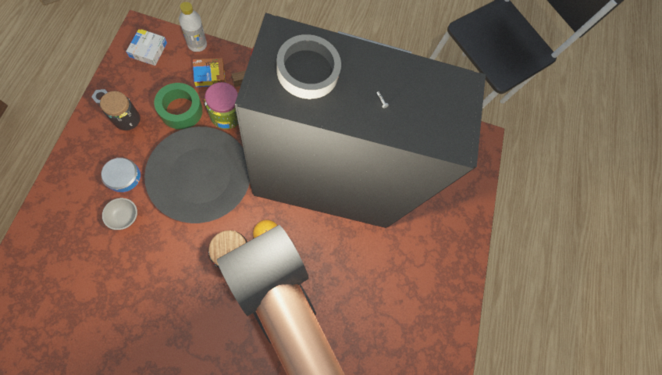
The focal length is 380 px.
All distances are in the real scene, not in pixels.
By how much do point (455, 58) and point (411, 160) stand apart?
80.61 inches

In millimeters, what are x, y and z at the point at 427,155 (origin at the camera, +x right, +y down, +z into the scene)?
(147, -49, 581)

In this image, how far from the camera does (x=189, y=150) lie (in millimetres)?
1024

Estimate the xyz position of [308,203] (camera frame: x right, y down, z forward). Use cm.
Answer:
(-5.7, 4.1, 97.3)

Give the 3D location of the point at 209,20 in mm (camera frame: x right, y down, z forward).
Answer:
(-705, -968, 2219)

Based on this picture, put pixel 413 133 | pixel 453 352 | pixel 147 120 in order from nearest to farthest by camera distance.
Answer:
1. pixel 413 133
2. pixel 453 352
3. pixel 147 120

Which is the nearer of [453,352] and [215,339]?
[215,339]

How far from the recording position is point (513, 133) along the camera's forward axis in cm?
229.1

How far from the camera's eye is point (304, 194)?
0.904 meters

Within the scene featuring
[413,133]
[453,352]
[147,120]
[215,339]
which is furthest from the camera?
[147,120]

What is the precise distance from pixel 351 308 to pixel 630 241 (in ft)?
6.770

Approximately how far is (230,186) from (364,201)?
374 mm

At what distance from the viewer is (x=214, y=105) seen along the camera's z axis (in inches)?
37.87

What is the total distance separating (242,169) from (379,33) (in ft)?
5.611

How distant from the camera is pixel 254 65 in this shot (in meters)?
0.584

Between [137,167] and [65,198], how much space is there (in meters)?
0.185

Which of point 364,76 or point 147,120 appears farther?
point 147,120

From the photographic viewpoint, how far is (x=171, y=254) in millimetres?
945

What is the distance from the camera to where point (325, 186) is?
0.817 meters

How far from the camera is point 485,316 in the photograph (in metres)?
1.943

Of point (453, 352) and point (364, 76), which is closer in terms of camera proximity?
point (364, 76)

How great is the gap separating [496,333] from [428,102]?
1.721m

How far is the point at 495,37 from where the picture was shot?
189.0 cm
